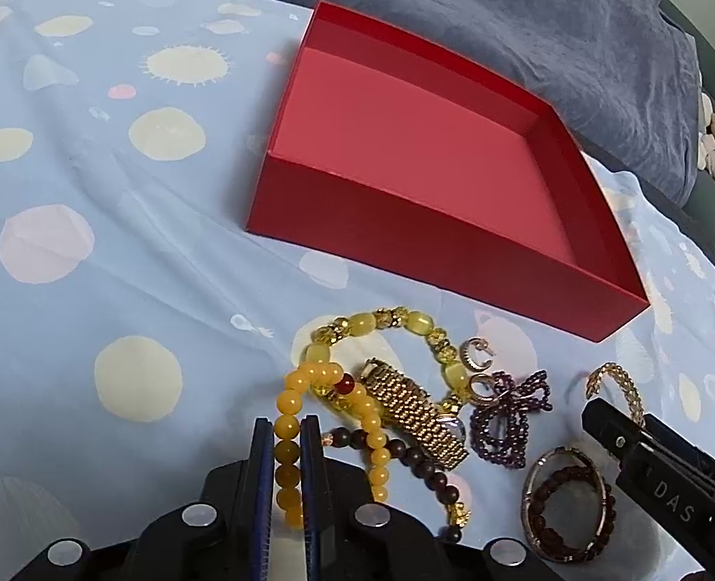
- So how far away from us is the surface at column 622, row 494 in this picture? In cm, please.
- Its depth is about 20.8 centimeters.
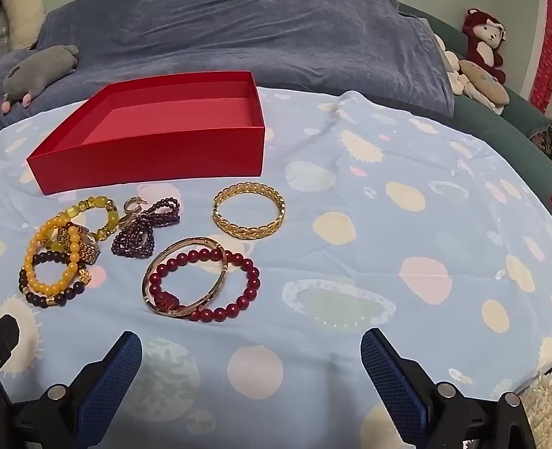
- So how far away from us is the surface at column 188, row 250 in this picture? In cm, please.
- Its depth is about 18.1 centimeters.
